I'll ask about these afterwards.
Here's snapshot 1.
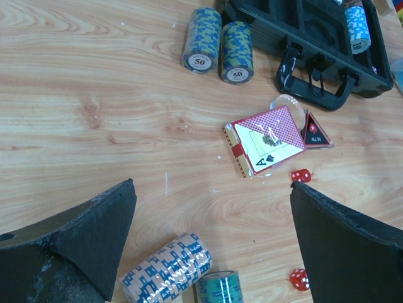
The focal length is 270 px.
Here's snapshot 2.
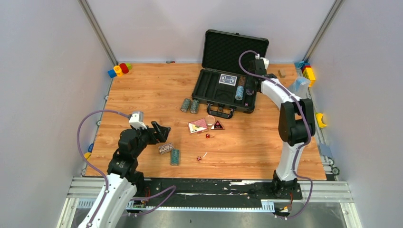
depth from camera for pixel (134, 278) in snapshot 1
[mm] 204 mm.
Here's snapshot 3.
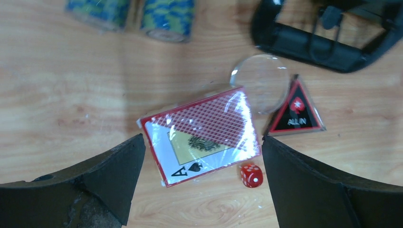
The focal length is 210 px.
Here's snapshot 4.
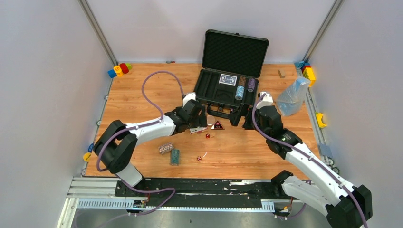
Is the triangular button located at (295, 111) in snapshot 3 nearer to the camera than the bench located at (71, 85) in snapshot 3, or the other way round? The bench.
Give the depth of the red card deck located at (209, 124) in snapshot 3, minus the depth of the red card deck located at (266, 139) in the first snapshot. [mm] -145 mm.
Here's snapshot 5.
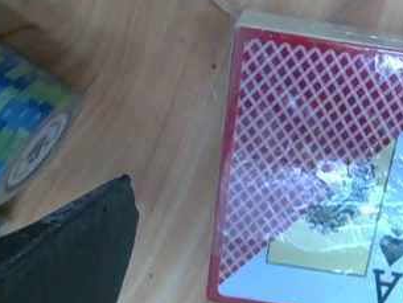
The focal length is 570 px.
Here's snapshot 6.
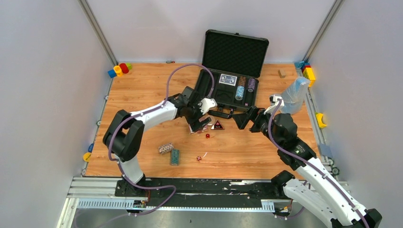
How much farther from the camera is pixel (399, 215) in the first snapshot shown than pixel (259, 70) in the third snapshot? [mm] 239 mm.
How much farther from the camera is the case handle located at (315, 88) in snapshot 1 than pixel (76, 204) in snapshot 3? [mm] 327 mm.
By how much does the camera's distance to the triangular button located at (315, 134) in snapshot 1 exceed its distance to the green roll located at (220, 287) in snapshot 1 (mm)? 160 mm.
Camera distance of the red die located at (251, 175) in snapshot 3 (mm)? 198 mm.
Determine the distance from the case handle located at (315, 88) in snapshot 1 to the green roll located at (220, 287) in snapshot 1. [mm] 309 mm.
